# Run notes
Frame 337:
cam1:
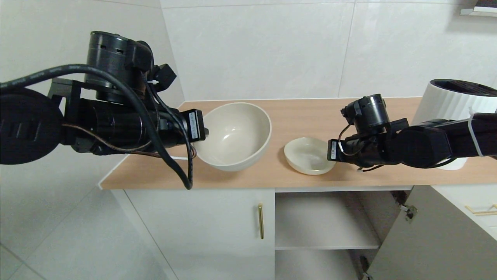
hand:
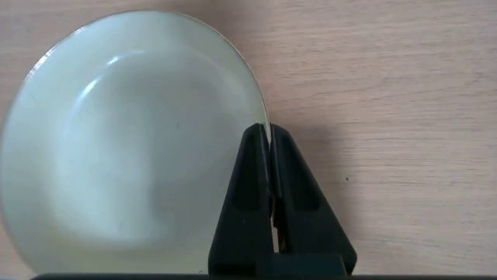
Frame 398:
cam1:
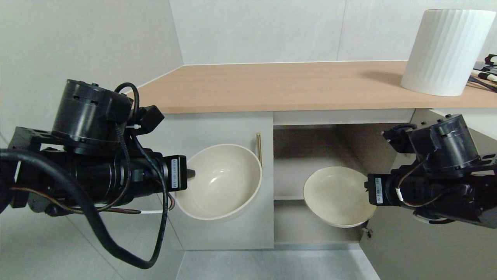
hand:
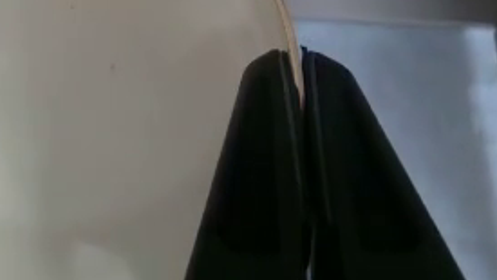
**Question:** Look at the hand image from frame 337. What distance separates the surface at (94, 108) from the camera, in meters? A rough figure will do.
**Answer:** Estimated at 0.17 metres.

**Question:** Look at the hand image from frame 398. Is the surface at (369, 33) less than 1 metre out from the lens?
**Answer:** yes

